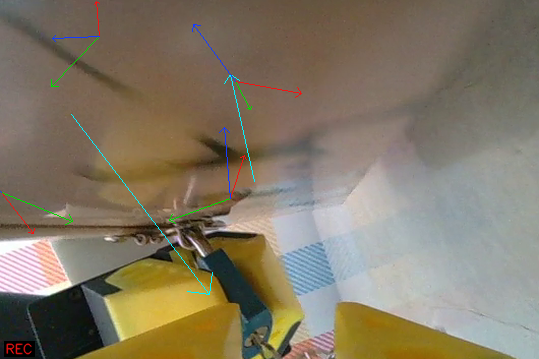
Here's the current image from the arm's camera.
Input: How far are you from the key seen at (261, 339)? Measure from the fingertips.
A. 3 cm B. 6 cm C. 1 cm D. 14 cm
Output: A. 3 cm
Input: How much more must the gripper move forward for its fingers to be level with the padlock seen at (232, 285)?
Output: 2 cm
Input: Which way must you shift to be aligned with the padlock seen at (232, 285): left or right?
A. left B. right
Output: A. left
